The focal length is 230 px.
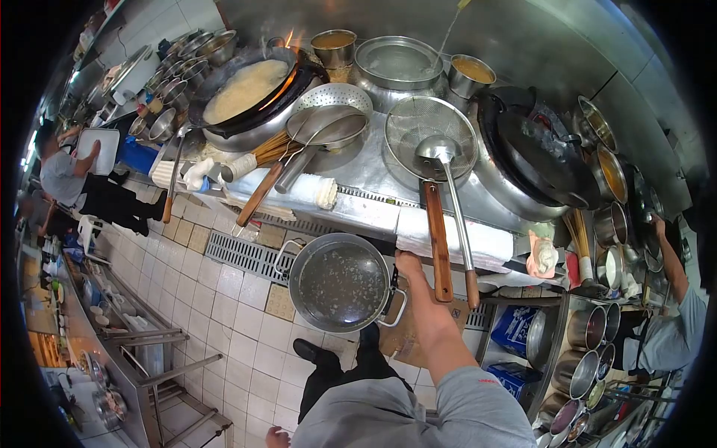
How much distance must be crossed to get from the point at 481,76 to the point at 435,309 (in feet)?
2.875

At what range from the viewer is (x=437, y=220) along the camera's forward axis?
0.520 meters

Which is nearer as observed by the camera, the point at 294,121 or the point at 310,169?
the point at 294,121

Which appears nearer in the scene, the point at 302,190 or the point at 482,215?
the point at 302,190

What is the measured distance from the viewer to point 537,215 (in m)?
0.610

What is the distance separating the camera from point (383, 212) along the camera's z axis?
0.592m

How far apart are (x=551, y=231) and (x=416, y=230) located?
22.03 inches

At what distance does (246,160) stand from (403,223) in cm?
43.6

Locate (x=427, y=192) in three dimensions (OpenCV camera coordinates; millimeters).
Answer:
(159, -113, 567)

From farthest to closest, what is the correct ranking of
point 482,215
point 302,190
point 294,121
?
point 482,215 > point 294,121 > point 302,190

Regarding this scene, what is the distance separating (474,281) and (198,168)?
828 millimetres

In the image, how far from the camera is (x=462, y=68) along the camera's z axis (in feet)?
2.179

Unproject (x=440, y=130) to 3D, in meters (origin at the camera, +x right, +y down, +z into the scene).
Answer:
(0.242, -0.345, 0.663)

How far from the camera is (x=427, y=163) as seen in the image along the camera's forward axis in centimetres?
63.3

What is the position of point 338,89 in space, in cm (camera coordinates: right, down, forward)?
(-9.2, -50.1, 66.5)

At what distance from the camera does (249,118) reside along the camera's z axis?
623mm

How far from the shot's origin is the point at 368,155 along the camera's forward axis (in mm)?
690

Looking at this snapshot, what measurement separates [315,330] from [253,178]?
1015 mm

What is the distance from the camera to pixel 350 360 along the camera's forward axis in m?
1.175

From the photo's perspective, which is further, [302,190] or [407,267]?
[407,267]

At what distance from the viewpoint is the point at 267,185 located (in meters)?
0.520

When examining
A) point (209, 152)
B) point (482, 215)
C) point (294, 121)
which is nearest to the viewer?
point (294, 121)

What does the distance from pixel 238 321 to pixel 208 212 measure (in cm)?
83.4
